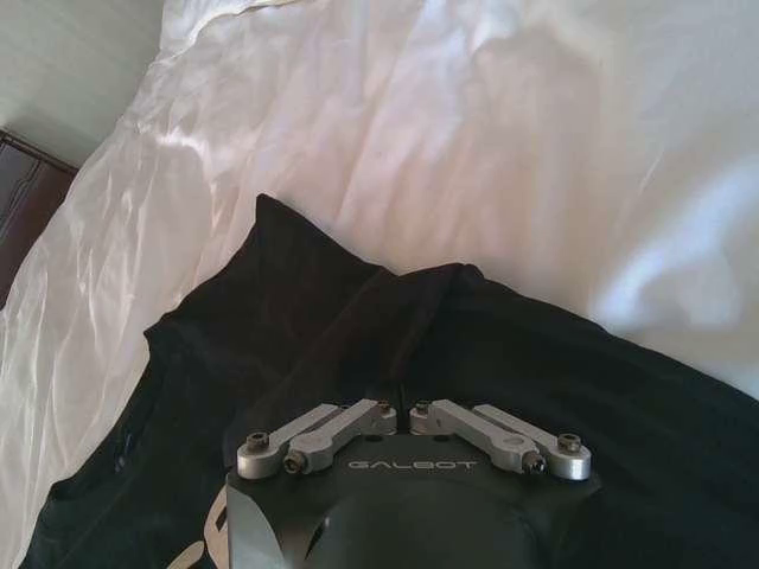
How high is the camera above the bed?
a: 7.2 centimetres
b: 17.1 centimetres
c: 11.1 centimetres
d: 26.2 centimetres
b
